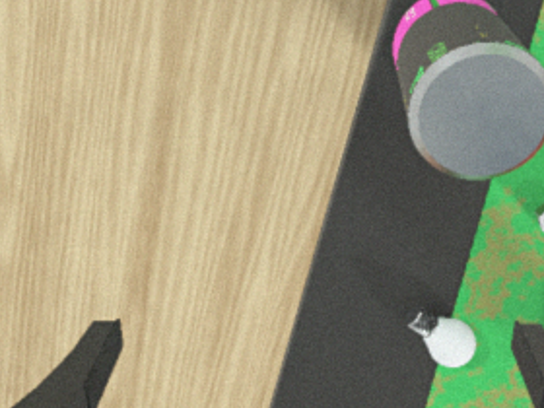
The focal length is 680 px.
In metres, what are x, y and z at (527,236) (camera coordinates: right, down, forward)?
(0.176, 0.022, 0.454)

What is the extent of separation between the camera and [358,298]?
49.4 centimetres

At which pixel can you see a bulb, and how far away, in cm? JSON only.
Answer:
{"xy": [443, 337], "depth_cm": 46.8}

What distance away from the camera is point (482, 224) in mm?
453

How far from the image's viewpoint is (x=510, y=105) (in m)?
0.288

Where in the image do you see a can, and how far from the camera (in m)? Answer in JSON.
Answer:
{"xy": [471, 88], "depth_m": 0.286}

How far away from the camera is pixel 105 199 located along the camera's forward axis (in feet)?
4.290

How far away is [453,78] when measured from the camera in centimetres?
28.5

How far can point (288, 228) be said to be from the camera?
1.298 m

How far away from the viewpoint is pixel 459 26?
30.9cm

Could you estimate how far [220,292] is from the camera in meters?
1.385
